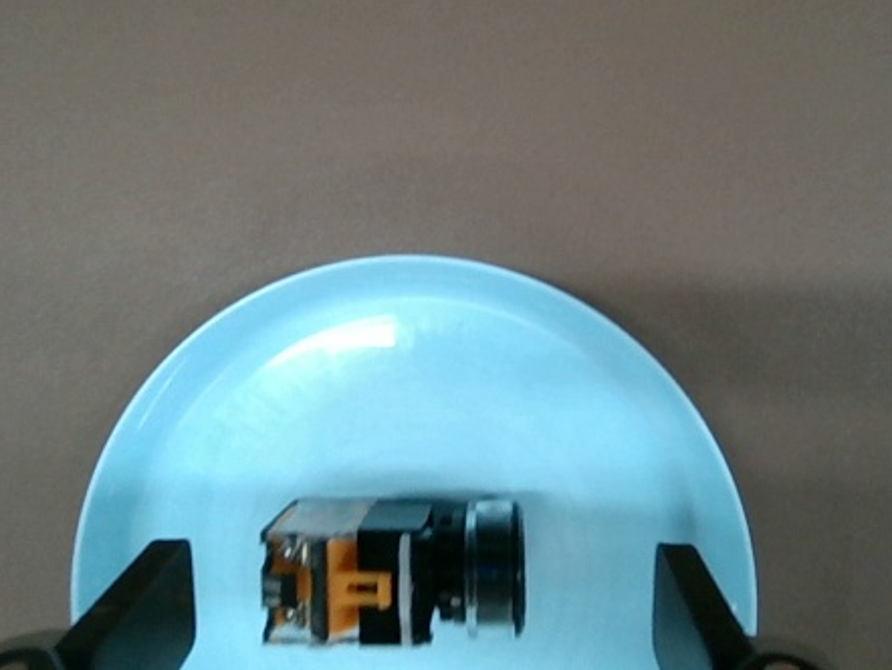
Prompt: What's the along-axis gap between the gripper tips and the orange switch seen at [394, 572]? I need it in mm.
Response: 27 mm along the approach axis.

